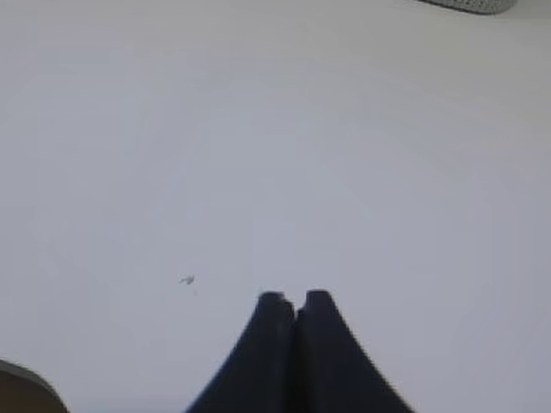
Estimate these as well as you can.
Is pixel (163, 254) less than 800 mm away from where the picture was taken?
yep

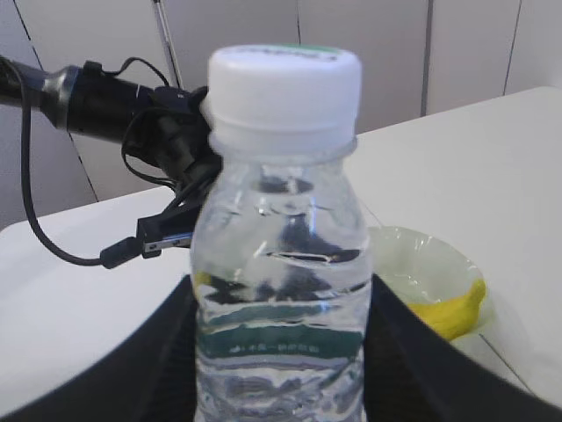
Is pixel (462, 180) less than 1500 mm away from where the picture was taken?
yep

